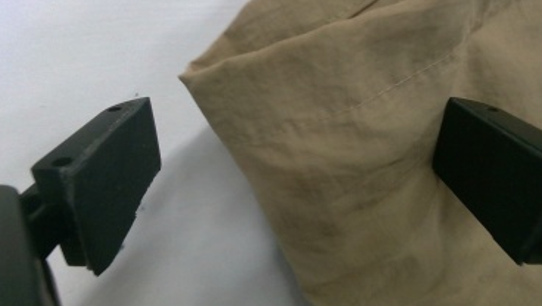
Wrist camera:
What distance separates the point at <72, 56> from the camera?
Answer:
12.4 cm
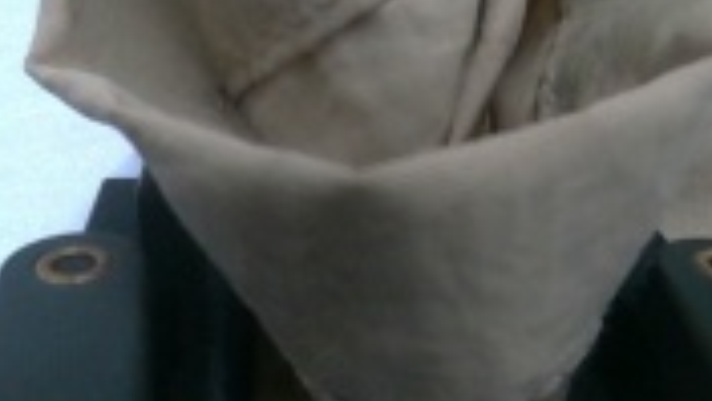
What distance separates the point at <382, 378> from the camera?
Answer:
7.9 cm
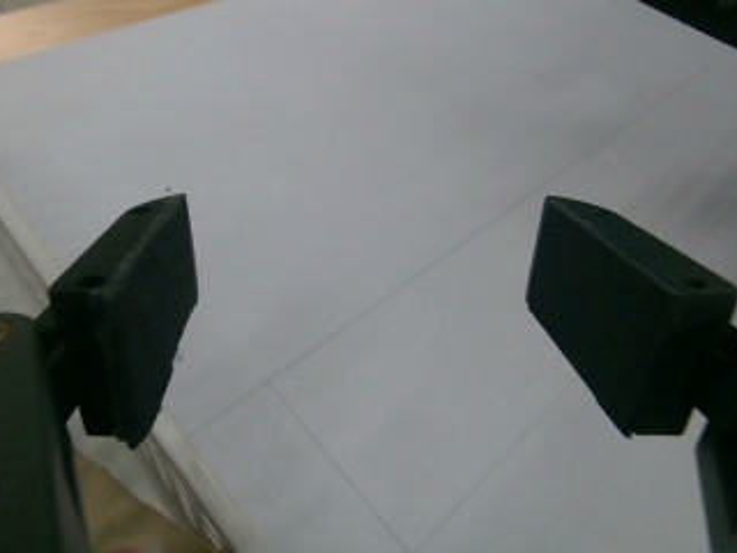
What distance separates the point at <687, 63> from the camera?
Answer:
47.2 cm
